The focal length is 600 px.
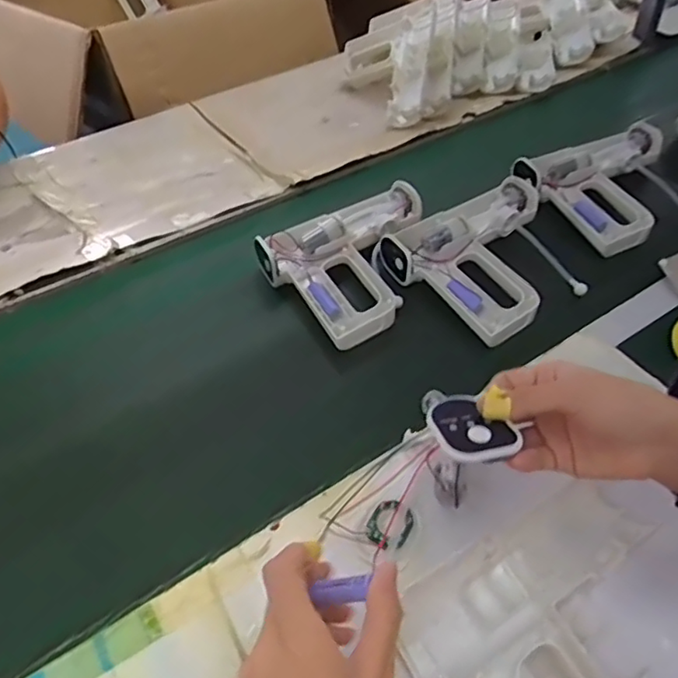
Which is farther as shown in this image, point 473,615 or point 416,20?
point 416,20

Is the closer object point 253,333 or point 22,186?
point 253,333

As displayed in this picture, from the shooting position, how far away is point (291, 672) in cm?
28.8

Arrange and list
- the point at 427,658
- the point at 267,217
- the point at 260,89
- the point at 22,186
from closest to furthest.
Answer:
the point at 427,658
the point at 267,217
the point at 22,186
the point at 260,89

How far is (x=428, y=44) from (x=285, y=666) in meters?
0.998

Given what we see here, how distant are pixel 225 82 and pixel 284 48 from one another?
0.586 feet

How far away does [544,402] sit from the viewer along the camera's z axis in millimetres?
363

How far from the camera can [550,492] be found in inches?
18.44

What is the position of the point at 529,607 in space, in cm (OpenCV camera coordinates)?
(13.5, 19.1, 42.4)

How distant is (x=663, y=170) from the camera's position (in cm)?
79.7

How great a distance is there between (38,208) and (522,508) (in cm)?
74.8

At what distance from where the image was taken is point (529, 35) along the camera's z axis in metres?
1.107

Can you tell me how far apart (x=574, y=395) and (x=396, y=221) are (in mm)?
426

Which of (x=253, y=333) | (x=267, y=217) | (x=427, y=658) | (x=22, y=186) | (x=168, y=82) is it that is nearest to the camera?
(x=427, y=658)

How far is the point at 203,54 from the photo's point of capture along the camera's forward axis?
4.260 ft

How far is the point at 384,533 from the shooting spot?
463mm

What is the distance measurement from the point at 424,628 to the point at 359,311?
324 millimetres

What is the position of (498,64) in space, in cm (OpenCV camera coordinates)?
(29.9, -51.6, 112.3)

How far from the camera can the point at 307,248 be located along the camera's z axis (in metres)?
0.719

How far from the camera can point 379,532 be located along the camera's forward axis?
462mm

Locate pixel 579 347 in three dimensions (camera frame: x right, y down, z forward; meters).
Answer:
(0.236, 0.009, 0.585)

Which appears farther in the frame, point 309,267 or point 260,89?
point 260,89

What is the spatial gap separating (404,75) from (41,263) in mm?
657
